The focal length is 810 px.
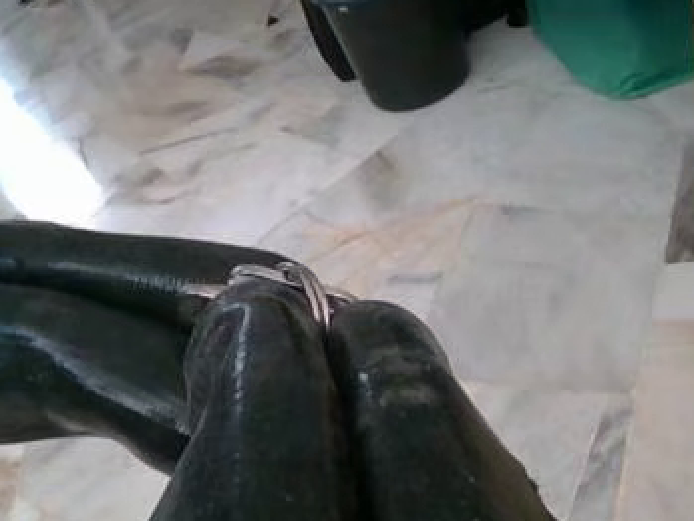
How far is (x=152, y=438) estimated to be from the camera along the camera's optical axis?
0.107 metres

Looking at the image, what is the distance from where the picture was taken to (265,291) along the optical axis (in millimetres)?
89

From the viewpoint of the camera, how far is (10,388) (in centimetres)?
11.6

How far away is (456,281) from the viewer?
1.263 metres

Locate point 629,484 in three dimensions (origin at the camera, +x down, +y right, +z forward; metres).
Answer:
(0.260, 0.324, 0.930)

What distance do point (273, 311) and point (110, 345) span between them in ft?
0.113

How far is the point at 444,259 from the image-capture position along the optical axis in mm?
1308

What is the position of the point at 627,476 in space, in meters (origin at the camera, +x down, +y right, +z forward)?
(0.253, 0.325, 0.939)

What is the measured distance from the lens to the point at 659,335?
3.472 feet

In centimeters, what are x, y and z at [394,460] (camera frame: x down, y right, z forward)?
(1.6, 0.4, 6.4)

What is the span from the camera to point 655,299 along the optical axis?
3.609 feet

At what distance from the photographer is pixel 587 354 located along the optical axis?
1.079 metres

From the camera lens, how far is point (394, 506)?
6.0 centimetres
